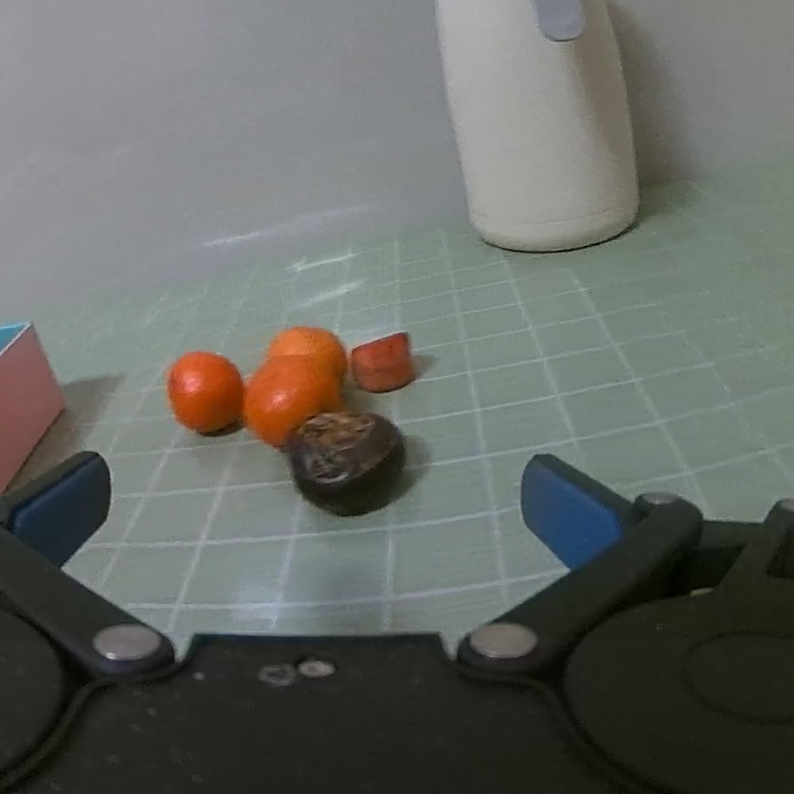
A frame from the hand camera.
Between the small orange fruit at <202, 382> and the image centre, which has the smaller pixel x-coordinate, the centre or the object? the object
If a sideways scanning beam hits the dark brown wrinkled fruit at <344, 459> after the small orange fruit at <202, 382>, is it travelling toward the right or left? right
